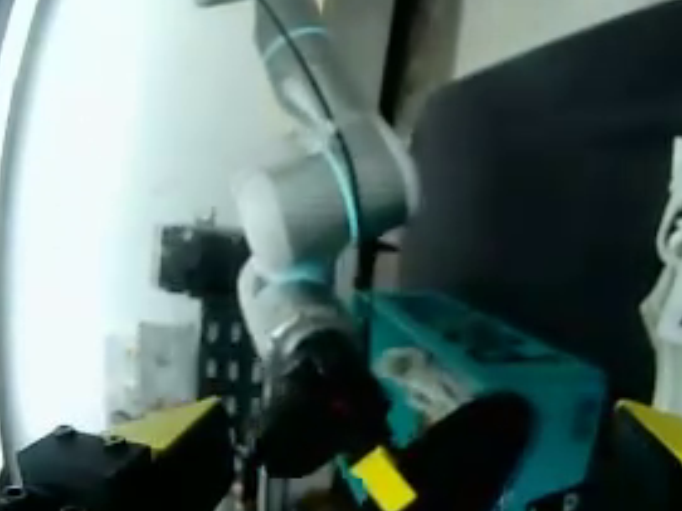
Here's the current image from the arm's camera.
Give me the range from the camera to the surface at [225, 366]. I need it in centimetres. 297.4 centimetres.
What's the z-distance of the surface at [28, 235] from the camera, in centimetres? 290.5 centimetres.
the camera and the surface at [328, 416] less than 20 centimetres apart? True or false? False.
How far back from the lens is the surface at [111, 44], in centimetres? 285.1 centimetres.
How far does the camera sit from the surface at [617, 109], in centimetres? 49.2 centimetres.
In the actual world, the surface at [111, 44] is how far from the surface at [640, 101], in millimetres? 3149 millimetres.
